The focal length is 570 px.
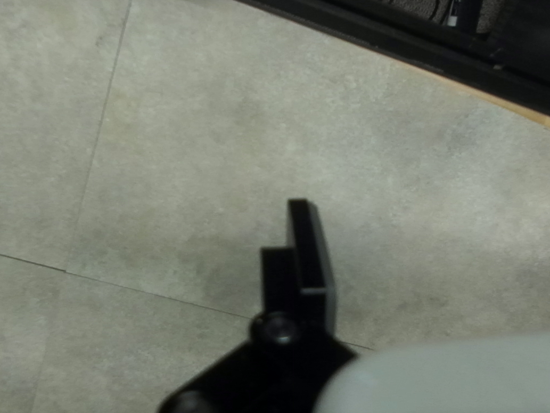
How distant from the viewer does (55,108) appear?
0.920 ft

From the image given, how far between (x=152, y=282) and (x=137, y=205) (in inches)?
1.93

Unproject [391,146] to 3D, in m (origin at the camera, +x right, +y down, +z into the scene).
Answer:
(0.061, -0.032, 0.303)

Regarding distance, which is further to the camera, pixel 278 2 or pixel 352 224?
pixel 352 224

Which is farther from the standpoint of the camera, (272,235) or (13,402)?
(13,402)

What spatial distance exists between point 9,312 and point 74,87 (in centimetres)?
14.1

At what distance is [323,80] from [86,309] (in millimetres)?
187

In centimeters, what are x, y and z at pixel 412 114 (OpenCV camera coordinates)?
(7.1, -4.7, 29.6)

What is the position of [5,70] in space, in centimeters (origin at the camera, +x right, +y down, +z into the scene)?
(-12.8, -6.5, 27.1)

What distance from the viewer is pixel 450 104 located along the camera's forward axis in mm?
295

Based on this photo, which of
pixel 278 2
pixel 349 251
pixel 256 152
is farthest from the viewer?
pixel 349 251

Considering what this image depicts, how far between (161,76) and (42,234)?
109 millimetres

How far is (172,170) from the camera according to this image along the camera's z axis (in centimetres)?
29.9

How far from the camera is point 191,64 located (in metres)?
0.277

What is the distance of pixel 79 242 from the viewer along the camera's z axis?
31.3 cm

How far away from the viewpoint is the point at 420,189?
314 millimetres

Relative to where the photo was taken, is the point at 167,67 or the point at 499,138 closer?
the point at 167,67

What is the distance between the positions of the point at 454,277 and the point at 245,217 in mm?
130

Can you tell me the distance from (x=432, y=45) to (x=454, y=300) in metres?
0.154

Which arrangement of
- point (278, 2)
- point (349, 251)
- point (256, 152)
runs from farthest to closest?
point (349, 251) → point (256, 152) → point (278, 2)

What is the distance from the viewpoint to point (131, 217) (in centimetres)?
30.9

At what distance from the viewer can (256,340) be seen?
0.104 meters

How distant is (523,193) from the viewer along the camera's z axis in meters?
0.320
